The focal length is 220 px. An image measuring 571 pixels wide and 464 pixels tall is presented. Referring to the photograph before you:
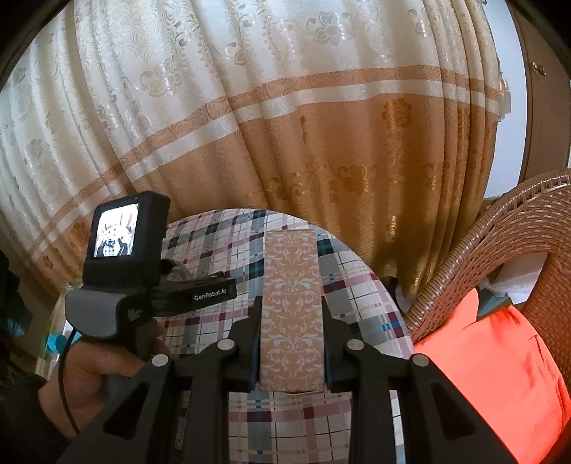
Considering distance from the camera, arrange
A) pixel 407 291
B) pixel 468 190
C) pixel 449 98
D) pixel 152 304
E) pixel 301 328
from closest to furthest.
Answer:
pixel 301 328 → pixel 152 304 → pixel 449 98 → pixel 468 190 → pixel 407 291

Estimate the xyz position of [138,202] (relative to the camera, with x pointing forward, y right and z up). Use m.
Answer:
(0.139, -0.117, 0.034)

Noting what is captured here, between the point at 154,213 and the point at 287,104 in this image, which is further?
the point at 287,104

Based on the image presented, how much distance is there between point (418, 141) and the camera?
0.39 meters

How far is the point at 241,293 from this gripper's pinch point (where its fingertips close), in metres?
0.12

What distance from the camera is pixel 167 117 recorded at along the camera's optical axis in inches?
11.94

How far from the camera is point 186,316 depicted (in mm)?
233

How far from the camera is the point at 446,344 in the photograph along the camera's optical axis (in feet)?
0.73

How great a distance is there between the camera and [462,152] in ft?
1.14

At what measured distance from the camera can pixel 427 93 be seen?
0.932 feet

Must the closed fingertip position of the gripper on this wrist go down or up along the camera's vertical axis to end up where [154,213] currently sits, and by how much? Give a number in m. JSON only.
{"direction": "up", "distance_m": 0.061}

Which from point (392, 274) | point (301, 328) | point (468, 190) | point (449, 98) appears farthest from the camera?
point (392, 274)

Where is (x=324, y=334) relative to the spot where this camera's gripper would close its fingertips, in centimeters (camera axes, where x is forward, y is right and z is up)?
(-4.5, 1.4, 0.0)

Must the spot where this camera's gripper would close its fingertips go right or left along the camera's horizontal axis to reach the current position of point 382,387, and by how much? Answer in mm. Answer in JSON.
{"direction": "right", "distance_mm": 28}

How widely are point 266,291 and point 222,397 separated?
0.160 feet

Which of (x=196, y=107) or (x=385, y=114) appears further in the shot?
(x=385, y=114)

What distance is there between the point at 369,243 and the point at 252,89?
50.1cm

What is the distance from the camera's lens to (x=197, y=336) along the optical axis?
0.21 metres

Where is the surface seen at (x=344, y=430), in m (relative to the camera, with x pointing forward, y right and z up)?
(0.109, 0.039, -0.129)

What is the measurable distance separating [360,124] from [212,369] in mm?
463

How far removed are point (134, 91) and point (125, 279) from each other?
0.37 meters

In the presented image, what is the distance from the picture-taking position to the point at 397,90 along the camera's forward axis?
352 millimetres

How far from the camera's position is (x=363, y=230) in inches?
22.60

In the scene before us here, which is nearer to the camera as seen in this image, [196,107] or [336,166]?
[196,107]

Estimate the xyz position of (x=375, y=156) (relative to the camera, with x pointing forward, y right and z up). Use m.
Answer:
(0.439, 0.197, 0.201)

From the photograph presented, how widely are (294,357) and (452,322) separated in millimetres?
269

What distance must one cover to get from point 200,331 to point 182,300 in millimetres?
83
